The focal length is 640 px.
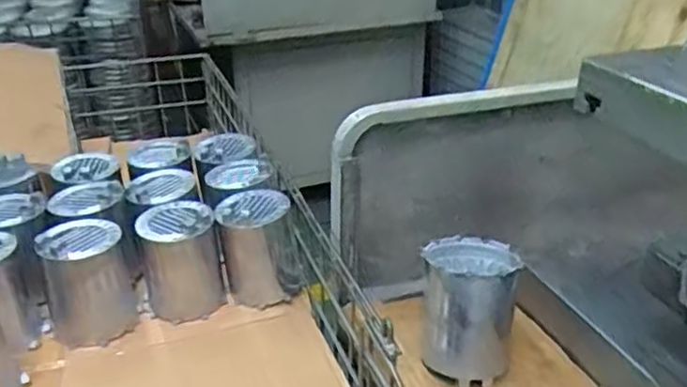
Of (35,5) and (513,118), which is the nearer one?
(513,118)

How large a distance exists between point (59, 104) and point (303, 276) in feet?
1.917

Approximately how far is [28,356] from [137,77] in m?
0.864

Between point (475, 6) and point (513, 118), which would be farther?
point (475, 6)

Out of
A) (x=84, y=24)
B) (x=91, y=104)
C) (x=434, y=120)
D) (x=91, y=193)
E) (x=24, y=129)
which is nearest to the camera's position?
(x=434, y=120)

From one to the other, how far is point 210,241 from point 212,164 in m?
0.120

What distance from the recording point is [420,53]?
2344mm

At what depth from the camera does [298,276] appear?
0.798 meters

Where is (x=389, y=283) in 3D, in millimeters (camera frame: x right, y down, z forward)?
(57, 113, 814)

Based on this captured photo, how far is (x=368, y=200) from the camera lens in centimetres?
75.6

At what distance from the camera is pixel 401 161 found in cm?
74.3

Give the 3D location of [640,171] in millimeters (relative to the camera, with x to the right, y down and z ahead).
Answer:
(398, -30, 865)

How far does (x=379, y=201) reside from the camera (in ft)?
2.515

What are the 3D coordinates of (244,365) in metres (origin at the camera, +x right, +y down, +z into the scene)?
(-0.110, 0.191, 0.715)

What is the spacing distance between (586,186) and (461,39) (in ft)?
5.310

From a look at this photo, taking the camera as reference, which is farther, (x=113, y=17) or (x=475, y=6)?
(x=475, y=6)

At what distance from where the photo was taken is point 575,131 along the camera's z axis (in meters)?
0.797

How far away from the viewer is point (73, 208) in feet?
2.518

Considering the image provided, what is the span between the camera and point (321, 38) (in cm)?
211.7

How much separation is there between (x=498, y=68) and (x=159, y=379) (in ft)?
4.925

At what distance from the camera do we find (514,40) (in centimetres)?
187.1

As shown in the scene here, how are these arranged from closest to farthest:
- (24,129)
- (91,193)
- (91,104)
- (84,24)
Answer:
(91,193) < (24,129) < (91,104) < (84,24)

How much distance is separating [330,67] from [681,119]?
1.896 meters
